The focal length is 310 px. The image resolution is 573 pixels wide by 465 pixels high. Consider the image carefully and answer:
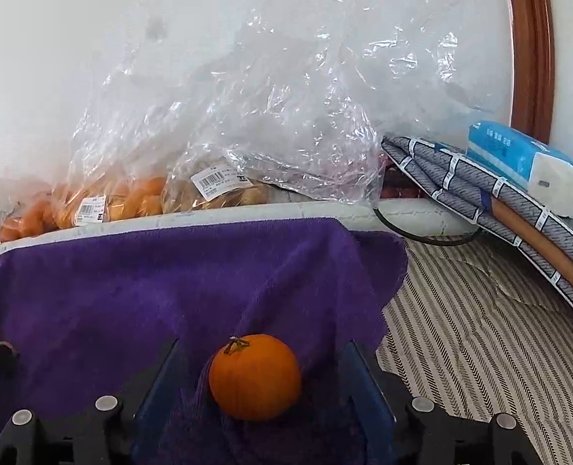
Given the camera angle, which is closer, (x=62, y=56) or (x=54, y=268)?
(x=54, y=268)

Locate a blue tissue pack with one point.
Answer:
(522, 166)

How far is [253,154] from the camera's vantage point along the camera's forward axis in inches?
10.60

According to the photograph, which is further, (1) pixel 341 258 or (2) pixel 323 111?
(2) pixel 323 111

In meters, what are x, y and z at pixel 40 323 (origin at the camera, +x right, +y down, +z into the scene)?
(-0.201, 0.069, 0.182)

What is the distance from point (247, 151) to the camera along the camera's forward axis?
0.895 ft

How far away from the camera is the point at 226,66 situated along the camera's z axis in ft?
0.98

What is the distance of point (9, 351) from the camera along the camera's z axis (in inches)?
5.39

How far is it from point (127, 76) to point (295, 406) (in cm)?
38.7

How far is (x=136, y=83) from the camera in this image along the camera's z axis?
309 millimetres

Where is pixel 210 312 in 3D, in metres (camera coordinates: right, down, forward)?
(-0.048, 0.050, 0.186)

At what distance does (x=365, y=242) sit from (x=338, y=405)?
117 mm

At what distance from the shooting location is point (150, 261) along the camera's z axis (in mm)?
225

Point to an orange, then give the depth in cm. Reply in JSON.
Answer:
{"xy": [255, 377], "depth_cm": 12.1}

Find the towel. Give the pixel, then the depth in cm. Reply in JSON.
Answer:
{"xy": [159, 300], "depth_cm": 19.8}

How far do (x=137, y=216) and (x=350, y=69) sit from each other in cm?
23.9

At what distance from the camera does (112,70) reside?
12.01 inches

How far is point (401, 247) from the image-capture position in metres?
0.21

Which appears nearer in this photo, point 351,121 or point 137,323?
point 137,323

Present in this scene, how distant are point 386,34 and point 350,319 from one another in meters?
0.19
